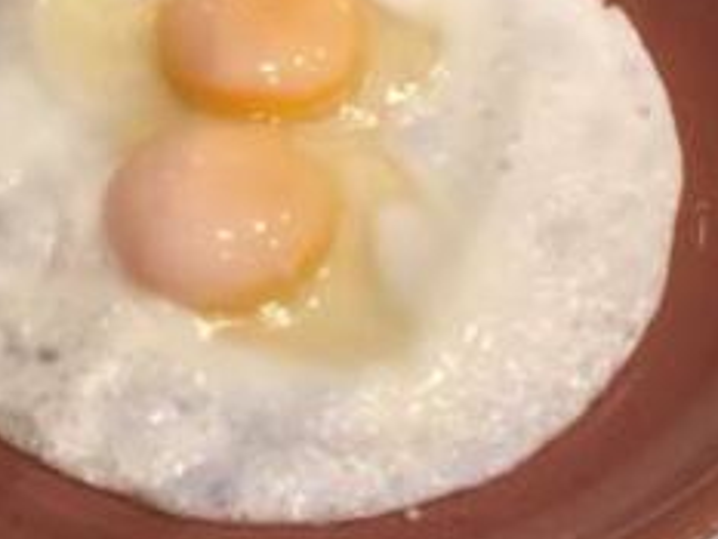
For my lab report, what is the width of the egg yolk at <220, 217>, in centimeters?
4.0 cm
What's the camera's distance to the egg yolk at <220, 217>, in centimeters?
59.4 cm
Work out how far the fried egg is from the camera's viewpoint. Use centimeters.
61.1 cm
